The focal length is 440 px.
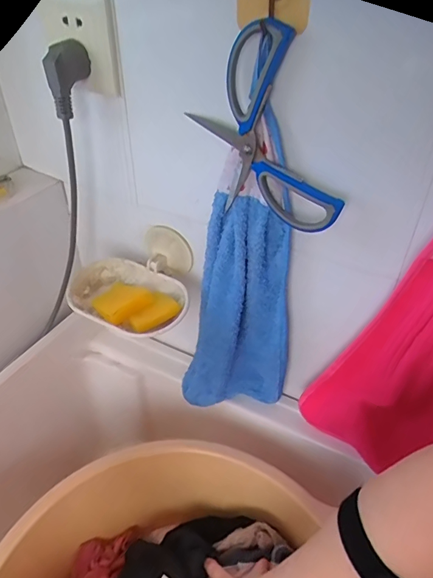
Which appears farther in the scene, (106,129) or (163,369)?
(163,369)

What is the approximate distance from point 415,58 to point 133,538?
58.6cm

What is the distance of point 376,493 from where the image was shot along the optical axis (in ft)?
1.026

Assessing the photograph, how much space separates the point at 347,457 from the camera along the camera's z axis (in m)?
0.529

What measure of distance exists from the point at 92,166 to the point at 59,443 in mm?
455

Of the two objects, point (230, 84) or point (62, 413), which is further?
point (62, 413)

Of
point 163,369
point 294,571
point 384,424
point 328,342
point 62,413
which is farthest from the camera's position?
point 62,413

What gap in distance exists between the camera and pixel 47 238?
591mm

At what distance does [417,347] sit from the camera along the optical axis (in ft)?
1.386

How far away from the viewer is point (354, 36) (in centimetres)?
28.9

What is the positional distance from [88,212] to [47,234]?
67 millimetres

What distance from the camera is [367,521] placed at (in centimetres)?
31.0

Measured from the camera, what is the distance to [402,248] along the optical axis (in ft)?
1.311

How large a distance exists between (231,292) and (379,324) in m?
0.154

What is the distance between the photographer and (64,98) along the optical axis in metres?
0.433

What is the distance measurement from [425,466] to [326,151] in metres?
0.304

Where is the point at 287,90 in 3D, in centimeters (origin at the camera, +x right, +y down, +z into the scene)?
(7.0, -19.6, 43.4)

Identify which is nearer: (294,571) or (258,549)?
(294,571)

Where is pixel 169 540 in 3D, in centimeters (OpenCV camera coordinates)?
(-5.4, 29.3, 51.3)

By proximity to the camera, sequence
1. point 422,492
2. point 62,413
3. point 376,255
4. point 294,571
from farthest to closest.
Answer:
point 62,413 > point 376,255 > point 294,571 > point 422,492

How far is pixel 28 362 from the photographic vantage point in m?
0.620

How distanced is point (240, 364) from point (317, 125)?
302mm

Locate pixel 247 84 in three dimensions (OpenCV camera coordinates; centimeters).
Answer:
(2.6, -17.3, 37.2)
